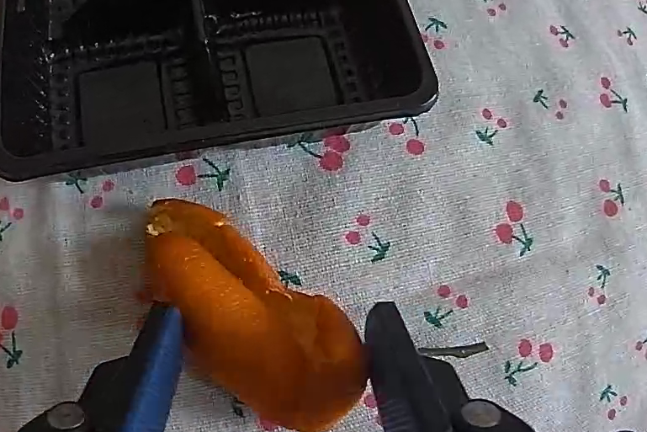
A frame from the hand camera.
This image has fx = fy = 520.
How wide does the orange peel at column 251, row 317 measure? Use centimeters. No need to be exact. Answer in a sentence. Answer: Edge to edge, the orange peel at column 251, row 317 spans 3 cm.
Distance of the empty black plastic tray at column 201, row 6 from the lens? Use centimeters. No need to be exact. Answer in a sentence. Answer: The estimated depth of the empty black plastic tray at column 201, row 6 from the camera is 13 cm.
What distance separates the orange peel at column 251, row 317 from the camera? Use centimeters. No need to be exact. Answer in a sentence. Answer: The distance between the lens and the orange peel at column 251, row 317 is 12 cm.
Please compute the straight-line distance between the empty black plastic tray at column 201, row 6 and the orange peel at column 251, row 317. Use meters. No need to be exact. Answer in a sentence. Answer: distance from the empty black plastic tray at column 201, row 6 to the orange peel at column 251, row 317 is roughly 0.08 m
